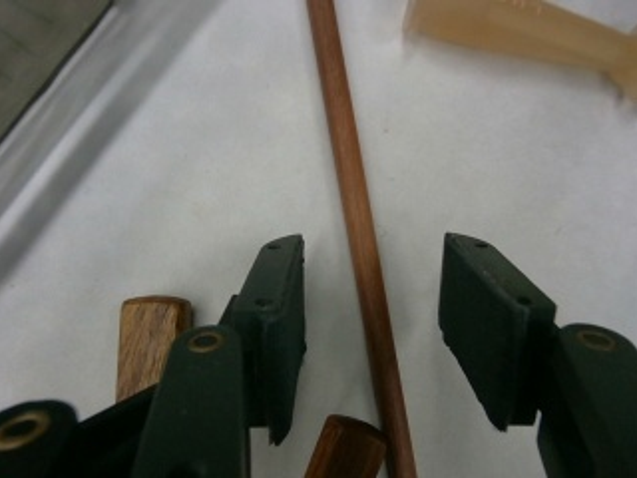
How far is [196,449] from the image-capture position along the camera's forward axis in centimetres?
4.8

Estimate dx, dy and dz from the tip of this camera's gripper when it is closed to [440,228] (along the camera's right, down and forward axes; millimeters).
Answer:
(20, -11, 10)

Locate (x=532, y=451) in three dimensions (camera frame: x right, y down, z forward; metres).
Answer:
(0.057, 0.057, 0.112)

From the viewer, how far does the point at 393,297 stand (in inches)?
4.68

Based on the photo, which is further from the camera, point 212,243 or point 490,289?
point 212,243

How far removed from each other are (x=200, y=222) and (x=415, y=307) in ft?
0.21

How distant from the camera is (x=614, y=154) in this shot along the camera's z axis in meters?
0.13

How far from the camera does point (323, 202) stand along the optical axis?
0.404 feet

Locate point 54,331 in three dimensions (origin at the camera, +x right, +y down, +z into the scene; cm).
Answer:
(-6.8, 2.4, 11.4)

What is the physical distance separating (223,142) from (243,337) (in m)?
0.07

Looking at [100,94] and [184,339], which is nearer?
[184,339]

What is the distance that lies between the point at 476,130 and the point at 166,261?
9.8cm

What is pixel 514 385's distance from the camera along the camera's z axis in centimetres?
6.9

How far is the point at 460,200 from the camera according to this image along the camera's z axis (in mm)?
125

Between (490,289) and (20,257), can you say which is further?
(20,257)

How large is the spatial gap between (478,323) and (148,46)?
119 mm

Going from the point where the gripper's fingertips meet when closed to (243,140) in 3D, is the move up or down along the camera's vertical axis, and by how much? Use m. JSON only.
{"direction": "up", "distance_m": 0.036}

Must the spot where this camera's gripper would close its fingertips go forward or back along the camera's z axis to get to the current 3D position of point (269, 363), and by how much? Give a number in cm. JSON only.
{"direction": "back", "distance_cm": 4.4}

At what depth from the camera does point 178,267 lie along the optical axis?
11.8 cm

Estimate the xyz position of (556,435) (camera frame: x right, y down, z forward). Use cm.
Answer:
(3.6, 3.0, 6.3)

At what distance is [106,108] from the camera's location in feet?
0.41

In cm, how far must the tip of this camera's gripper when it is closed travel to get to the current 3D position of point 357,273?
0.7

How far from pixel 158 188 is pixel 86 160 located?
0.070 feet

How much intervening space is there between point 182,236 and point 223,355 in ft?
0.21

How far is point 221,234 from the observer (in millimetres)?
120
